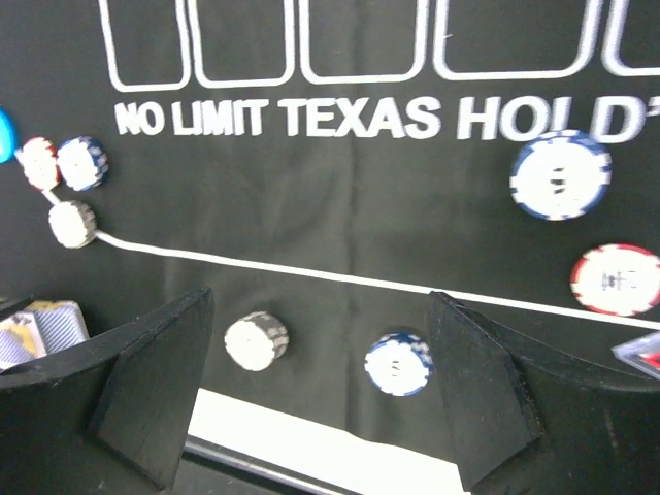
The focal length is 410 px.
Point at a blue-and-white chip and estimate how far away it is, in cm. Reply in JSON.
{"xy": [562, 169], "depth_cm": 19.2}
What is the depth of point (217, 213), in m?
0.30
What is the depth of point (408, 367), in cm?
25.9
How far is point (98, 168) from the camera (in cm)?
32.1
